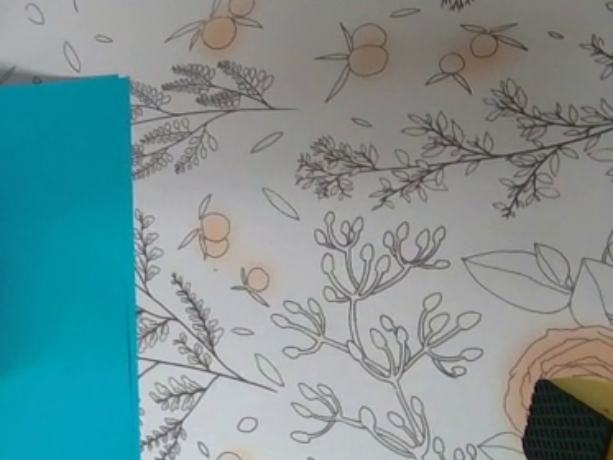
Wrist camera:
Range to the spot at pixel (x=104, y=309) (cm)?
about 20.3 cm
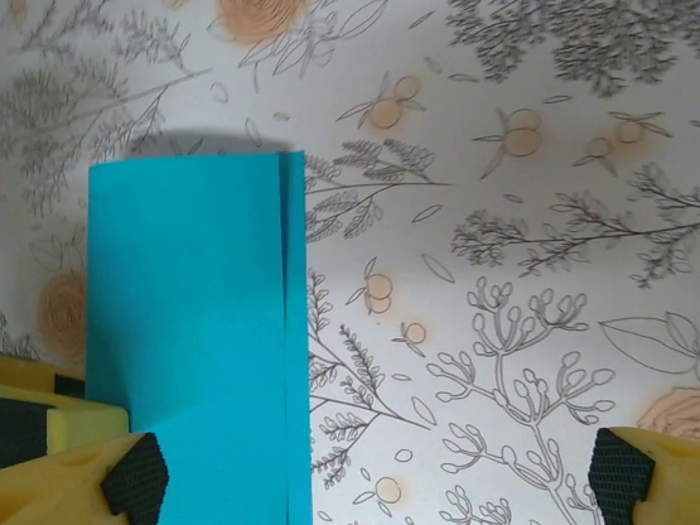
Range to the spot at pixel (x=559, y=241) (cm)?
about 14.6 cm
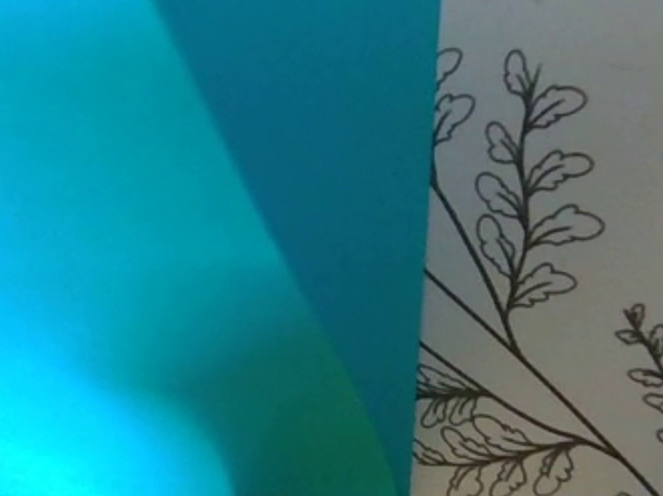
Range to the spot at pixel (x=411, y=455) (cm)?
about 8.2 cm
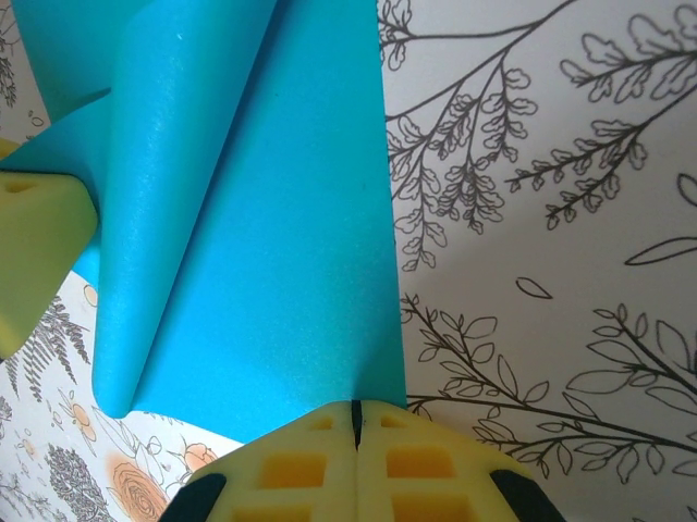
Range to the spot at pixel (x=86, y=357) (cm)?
about 15.2 cm
